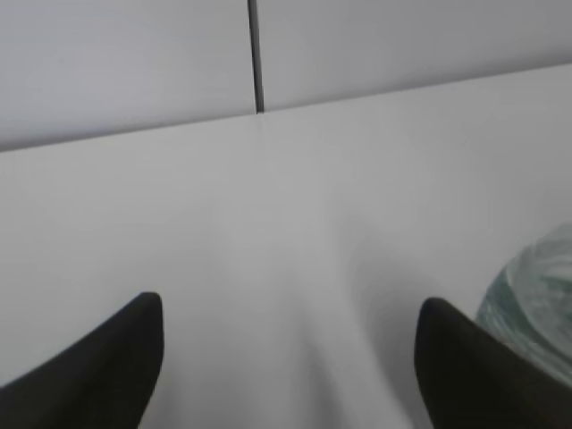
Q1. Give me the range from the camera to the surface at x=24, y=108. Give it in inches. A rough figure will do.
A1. 16 inches

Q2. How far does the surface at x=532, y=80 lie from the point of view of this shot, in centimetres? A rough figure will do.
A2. 53 centimetres

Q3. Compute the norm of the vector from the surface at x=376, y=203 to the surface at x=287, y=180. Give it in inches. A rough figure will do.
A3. 3 inches

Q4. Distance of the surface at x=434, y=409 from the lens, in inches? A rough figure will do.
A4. 4 inches

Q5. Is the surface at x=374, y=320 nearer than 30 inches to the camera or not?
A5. yes

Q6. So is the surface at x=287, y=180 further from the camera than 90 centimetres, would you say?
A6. no

